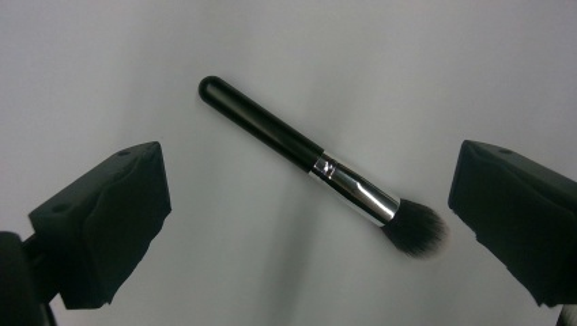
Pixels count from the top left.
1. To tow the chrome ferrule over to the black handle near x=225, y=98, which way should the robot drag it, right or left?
Left.
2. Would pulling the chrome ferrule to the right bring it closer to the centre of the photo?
No.
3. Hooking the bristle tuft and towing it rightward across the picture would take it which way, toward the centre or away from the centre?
Away from the centre.
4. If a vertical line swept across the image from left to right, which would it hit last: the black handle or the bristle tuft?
The bristle tuft.
